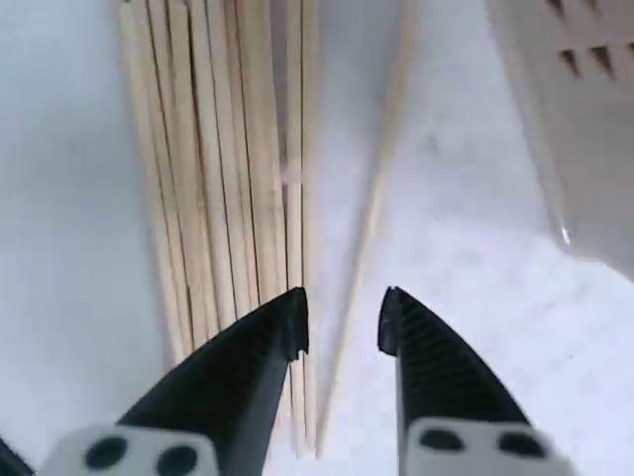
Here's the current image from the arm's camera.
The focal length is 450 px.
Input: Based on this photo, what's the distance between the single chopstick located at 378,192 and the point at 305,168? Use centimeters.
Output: 3.0 cm
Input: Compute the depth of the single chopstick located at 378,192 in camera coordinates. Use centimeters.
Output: 17.2 cm
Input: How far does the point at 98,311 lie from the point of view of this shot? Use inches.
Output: 7.3 in
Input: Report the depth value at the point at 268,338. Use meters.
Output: 0.111 m
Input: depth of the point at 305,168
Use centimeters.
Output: 16.8 cm
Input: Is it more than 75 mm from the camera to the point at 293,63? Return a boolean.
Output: True
